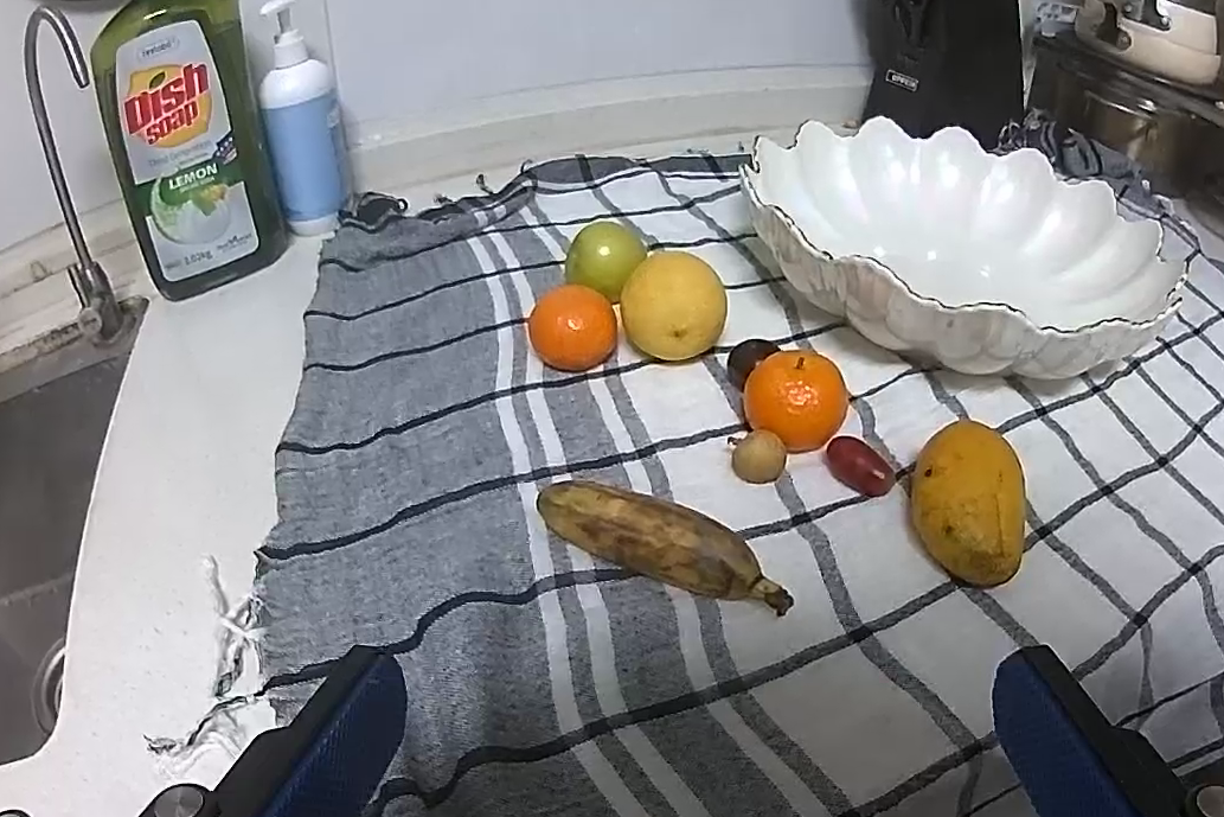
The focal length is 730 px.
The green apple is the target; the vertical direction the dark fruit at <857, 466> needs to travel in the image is up.
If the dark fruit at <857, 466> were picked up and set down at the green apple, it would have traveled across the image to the left.
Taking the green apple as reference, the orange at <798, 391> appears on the right side in the photo.
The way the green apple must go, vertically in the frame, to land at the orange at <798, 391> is down.
